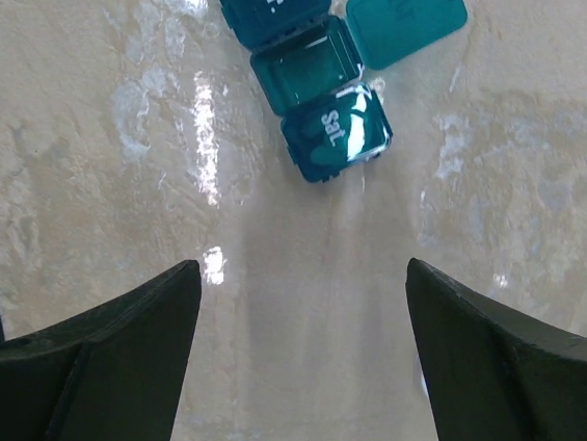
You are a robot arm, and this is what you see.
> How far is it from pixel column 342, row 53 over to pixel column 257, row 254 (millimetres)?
It's about 98 millimetres.
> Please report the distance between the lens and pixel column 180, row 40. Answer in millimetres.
179 millimetres or so.
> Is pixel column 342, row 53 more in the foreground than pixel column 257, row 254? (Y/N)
Y
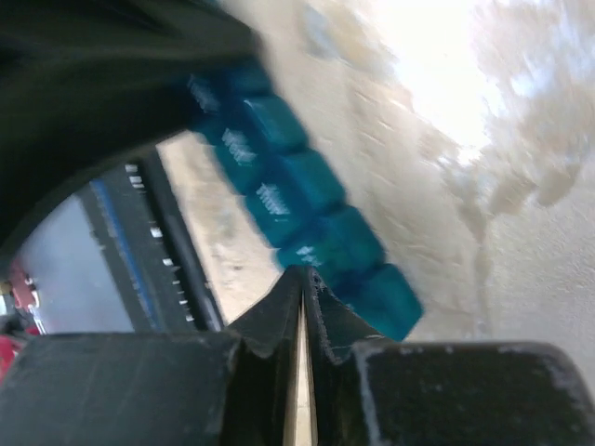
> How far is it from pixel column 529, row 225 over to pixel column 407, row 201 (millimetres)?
It's about 42 millimetres.
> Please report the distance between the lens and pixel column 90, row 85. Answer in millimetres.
100 millimetres or so.
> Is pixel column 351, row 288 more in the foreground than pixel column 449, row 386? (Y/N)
N
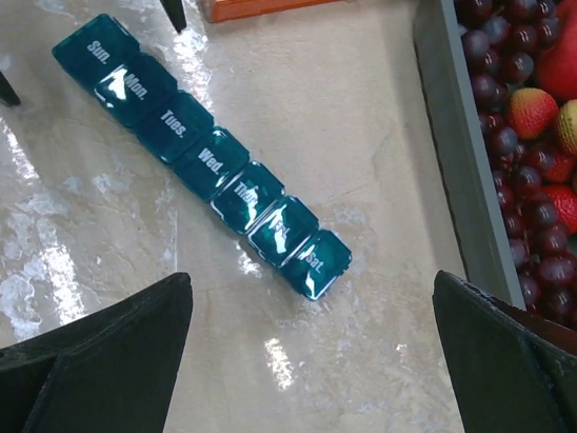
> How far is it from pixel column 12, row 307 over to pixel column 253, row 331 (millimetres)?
It's about 133 millimetres.
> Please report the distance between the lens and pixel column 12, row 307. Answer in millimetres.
231 millimetres or so.
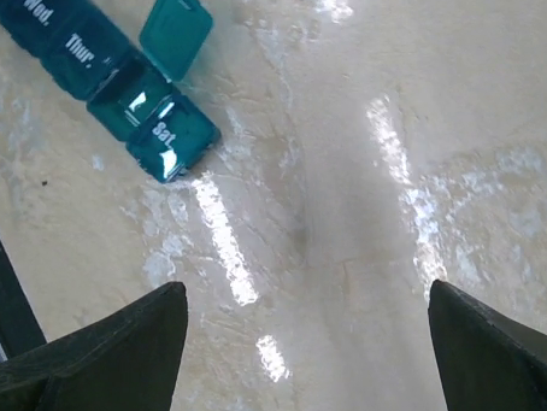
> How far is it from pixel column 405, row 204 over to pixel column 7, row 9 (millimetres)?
It's about 218 millimetres.
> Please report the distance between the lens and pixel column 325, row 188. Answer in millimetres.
252 millimetres or so.
